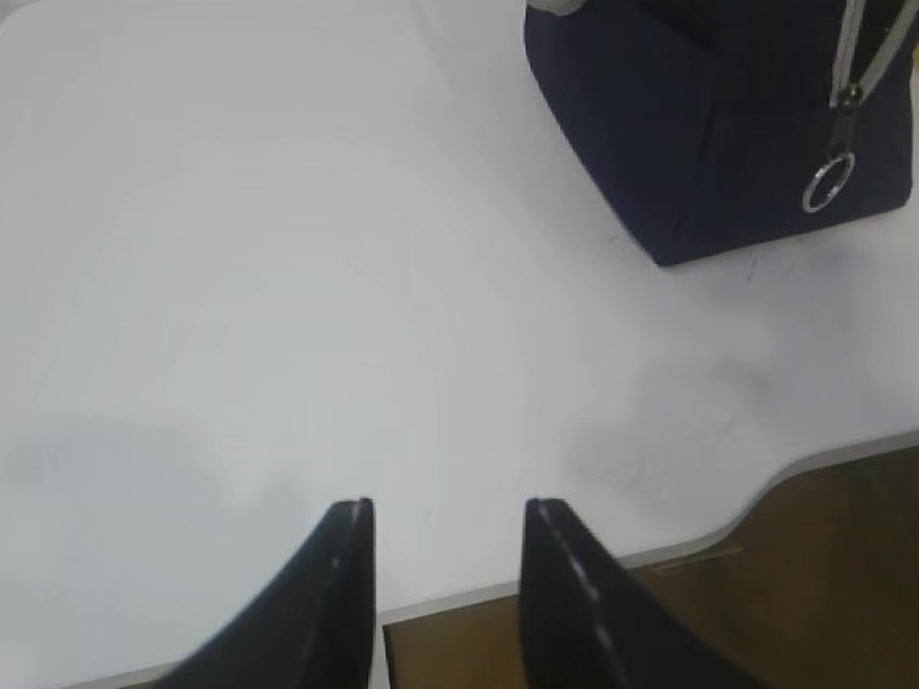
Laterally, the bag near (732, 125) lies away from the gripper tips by 12 centimeters right.
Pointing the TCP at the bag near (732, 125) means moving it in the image up.
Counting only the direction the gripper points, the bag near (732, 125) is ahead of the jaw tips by 24 centimeters.
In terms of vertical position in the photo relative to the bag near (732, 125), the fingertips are further down.
